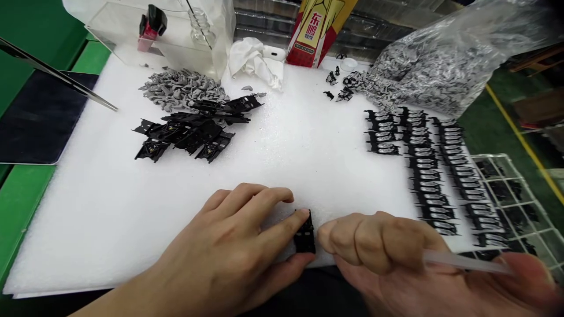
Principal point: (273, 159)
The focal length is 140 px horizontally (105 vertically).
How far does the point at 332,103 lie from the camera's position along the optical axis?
23.0 centimetres

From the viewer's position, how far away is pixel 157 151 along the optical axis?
0.159 m

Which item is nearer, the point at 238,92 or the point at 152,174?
the point at 152,174

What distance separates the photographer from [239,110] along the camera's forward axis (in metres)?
0.176

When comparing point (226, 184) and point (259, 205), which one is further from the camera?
point (226, 184)

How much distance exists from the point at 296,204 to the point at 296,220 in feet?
0.110

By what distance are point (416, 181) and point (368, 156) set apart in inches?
3.25

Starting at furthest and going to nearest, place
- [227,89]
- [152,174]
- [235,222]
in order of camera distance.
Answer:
[227,89] → [152,174] → [235,222]

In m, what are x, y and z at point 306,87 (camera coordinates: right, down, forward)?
(0.055, -0.159, 0.232)

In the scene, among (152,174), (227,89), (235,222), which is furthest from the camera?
(227,89)

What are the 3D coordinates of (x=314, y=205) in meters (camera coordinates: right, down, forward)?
(0.051, 0.078, 0.177)

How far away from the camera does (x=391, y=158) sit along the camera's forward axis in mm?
215

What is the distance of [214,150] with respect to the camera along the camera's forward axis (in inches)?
6.49

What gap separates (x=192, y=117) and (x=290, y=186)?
156mm

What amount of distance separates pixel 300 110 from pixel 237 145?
0.123 meters

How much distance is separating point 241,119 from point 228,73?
0.117 m

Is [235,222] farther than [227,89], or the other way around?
[227,89]

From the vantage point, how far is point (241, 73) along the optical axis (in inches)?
8.44

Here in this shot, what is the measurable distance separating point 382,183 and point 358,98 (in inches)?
7.55

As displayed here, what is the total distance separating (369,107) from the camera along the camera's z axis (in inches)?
9.50

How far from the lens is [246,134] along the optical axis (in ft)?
0.626

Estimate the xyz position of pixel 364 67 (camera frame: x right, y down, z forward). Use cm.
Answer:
(19.3, -25.7, 29.6)

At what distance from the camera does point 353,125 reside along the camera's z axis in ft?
0.736
